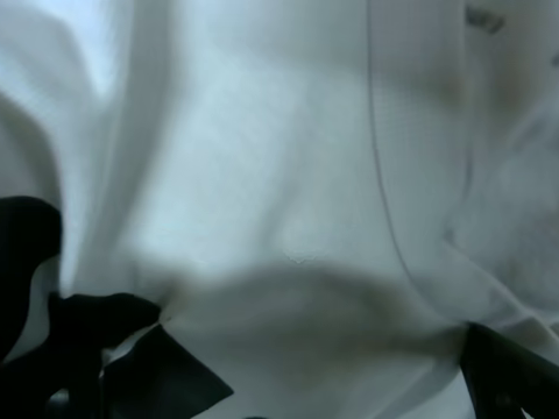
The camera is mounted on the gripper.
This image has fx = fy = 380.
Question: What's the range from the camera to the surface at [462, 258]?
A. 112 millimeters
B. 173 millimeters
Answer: A

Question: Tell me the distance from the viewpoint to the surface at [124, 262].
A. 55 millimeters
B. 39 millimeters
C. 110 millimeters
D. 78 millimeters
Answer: C

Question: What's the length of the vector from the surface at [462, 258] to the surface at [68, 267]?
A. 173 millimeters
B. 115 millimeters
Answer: B

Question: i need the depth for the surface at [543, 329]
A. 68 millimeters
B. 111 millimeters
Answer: B

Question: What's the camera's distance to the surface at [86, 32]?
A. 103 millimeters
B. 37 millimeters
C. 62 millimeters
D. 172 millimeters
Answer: A

